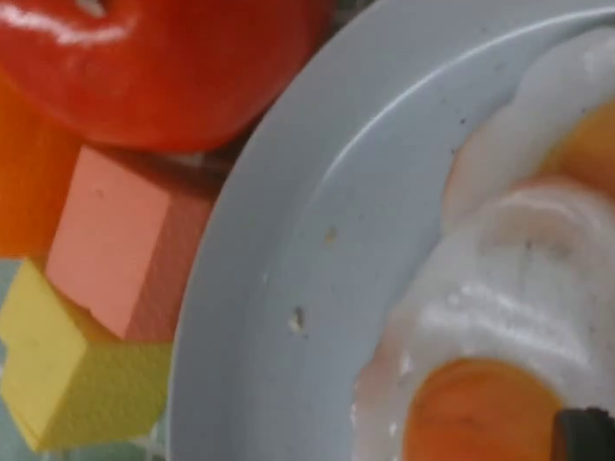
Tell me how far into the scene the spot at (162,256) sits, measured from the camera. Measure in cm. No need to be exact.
Roughly 19 centimetres.

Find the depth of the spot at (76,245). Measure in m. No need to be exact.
Roughly 0.20 metres.

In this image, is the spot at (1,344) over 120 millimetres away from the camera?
Yes.

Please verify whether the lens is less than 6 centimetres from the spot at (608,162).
No.

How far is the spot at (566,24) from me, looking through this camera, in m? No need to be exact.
Roughly 0.15 metres.

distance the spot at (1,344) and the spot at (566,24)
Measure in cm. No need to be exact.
Roughly 22 centimetres.

